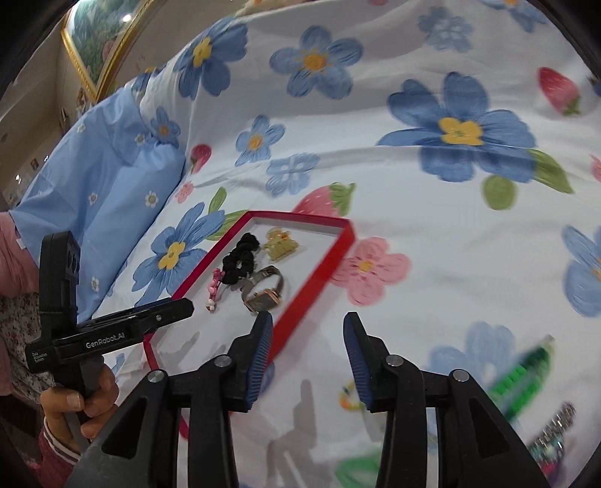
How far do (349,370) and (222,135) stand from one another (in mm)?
608

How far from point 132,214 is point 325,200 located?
591 millimetres

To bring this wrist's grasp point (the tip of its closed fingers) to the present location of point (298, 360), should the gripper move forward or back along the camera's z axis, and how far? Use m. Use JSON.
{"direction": "forward", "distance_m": 0.066}

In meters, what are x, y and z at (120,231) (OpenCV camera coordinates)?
(-0.547, -0.077, 0.521)

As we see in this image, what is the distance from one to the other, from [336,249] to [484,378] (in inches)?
7.36

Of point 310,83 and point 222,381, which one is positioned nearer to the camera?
point 222,381

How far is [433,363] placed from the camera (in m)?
0.144

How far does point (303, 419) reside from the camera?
0.504 feet

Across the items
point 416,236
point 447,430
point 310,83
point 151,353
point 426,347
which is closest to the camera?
point 447,430

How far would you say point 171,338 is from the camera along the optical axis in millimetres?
289

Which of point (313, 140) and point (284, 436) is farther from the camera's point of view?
point (313, 140)

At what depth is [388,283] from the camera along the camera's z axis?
0.207m

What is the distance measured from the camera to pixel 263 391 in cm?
18.4

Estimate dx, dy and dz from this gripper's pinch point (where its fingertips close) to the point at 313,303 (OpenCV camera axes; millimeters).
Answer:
(7, 10, 100)

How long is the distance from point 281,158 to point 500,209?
37.5cm

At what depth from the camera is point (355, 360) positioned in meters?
0.093

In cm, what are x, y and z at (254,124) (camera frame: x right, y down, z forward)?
(-11.9, -31.7, 47.4)

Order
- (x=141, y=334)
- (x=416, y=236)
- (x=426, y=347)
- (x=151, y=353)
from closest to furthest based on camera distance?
1. (x=141, y=334)
2. (x=426, y=347)
3. (x=416, y=236)
4. (x=151, y=353)

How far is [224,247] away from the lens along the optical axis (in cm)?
36.8

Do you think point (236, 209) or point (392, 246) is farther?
point (236, 209)

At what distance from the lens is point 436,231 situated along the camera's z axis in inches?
8.38

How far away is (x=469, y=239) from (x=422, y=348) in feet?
0.389

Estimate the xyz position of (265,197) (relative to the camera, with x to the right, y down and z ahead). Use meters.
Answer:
(-0.075, -0.113, 0.420)

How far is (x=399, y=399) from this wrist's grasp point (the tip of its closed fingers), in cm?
7.7

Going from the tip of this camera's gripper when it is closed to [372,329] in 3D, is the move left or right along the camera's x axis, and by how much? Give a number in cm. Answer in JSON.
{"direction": "right", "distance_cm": 5.6}

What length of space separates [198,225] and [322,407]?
1.412 feet

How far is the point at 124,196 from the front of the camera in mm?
537
